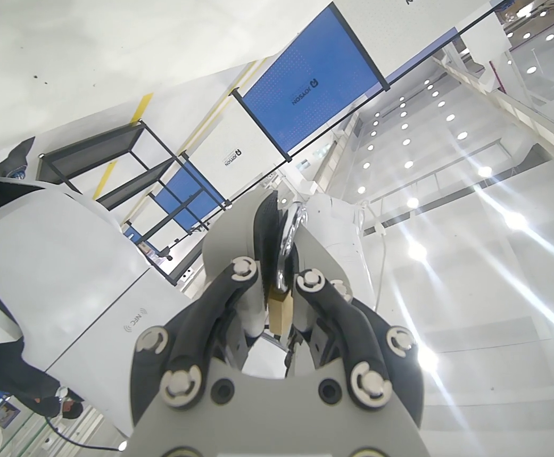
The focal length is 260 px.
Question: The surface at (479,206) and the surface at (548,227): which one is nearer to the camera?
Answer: The surface at (548,227)

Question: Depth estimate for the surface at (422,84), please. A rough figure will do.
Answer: 28 feet

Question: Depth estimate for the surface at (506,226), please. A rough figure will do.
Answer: 21 feet

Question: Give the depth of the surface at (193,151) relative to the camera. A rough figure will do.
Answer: 13 feet

